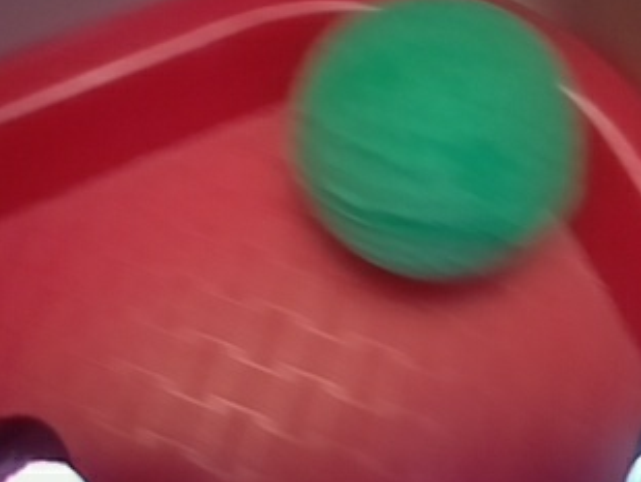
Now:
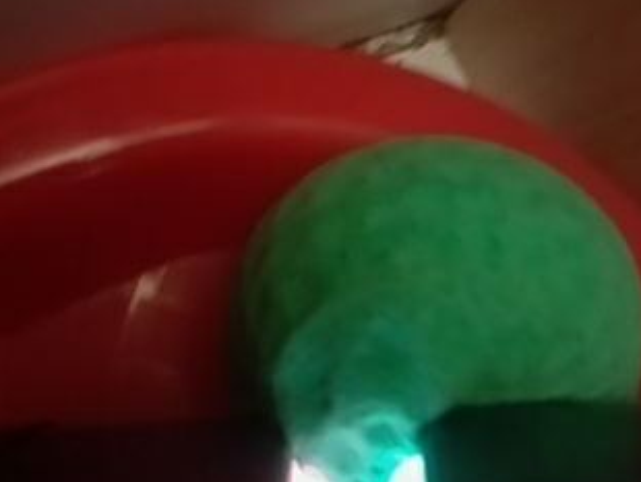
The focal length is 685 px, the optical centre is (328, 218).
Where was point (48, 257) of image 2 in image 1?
[218, 91]
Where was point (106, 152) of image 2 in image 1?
[246, 24]
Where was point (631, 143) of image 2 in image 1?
[590, 15]
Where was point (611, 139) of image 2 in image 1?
[580, 16]
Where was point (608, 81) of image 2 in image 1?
out of view
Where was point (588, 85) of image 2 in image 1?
out of view
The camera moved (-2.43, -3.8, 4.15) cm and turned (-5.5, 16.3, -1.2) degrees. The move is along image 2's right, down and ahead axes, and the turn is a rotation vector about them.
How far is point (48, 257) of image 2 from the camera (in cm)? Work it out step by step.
In image 1: (218, 91)
Lens distortion: small
With the camera's turn undone = (218, 91) rotated by (5.5, -16.3, 1.2) degrees = (1, 1)
Shift in y = 1 - 257 = -256 px
Pixels from centre = 1 - 218 = -217 px
Depth = (focal length * move down - pixels from centre * move ahead) / shift = (685 * (-3.8) - (-217) * 4.15) / (-256) = (-2603 - (-900.55)) / (-256) = -1702.45 / (-256) = 6.7 cm
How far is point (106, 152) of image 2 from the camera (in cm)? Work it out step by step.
In image 1: (246, 24)
Lens distortion: small
With the camera's turn undone = (246, 24) rotated by (5.5, -16.3, 1.2) degrees = (34, -73)
Shift in y = -73 - 152 = -225 px
Pixels from centre = -73 - 218 = -291 px
Depth = (focal length * move down - pixels from centre * move ahead) / shift = (685 * (-3.8) - (-291) * 4.15) / (-225) = (-2603 - (-1207.65)) / (-225) = -1395.35 / (-225) = 6.2 cm
